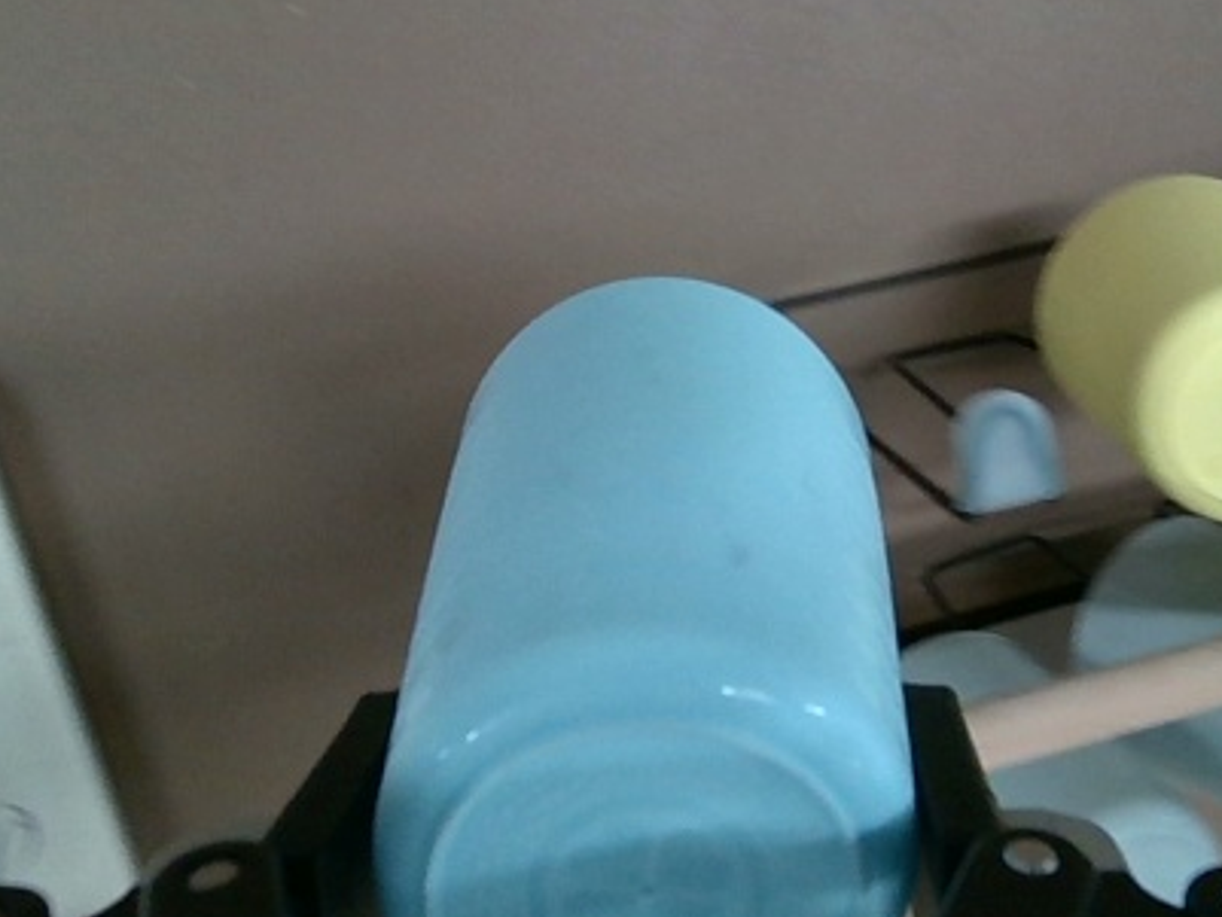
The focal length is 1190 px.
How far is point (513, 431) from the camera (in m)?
0.164
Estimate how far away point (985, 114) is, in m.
0.396
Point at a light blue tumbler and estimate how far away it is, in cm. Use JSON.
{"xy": [647, 796], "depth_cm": 11.7}
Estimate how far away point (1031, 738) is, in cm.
23.5
